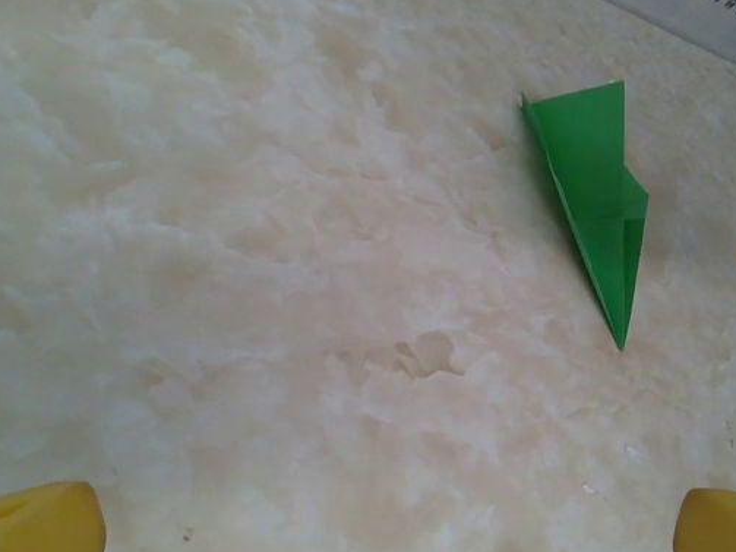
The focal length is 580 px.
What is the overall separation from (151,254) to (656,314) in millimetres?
369

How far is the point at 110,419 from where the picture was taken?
23.4 cm

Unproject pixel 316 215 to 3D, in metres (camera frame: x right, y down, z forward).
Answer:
(-0.029, -0.034, 0.329)

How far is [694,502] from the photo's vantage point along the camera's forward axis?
0.087m

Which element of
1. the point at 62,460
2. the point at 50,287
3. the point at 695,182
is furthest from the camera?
the point at 695,182

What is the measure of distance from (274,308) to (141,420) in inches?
3.27

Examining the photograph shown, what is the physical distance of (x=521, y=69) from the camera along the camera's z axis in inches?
19.66

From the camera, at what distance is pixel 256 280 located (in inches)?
11.55

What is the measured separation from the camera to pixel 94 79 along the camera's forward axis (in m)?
0.300

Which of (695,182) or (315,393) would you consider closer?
(315,393)

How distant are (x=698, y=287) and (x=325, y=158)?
1.144ft

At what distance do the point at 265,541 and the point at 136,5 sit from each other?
295mm

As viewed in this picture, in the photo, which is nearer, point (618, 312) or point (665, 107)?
point (618, 312)

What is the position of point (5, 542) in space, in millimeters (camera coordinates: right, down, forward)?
(-46, 34, 72)

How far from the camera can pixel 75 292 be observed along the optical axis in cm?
25.0

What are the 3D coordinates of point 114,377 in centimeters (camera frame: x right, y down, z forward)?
(-10.6, 4.3, 24.2)

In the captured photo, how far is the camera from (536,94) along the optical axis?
0.492 m

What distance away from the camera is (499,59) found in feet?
1.606

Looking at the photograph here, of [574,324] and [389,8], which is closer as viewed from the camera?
[574,324]

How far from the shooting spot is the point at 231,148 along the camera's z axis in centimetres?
32.1

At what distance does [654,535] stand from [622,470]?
0.042 metres

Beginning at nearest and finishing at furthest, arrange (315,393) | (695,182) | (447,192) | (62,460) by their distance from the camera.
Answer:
(62,460), (315,393), (447,192), (695,182)

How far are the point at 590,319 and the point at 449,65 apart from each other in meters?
0.221
